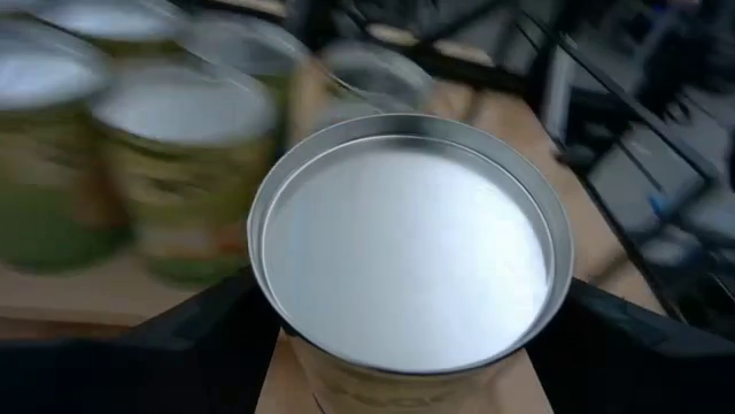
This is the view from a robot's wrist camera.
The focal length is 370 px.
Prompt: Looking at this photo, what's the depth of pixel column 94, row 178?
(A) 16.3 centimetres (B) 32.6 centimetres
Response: A

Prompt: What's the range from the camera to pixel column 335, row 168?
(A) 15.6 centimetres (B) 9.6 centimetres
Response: B

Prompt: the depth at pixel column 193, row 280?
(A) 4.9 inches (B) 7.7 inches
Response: B

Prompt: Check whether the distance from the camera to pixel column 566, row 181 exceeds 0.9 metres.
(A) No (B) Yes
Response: A

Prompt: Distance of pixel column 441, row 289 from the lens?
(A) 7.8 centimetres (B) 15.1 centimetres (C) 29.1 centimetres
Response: A

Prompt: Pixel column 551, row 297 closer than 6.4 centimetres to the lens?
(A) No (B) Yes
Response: A

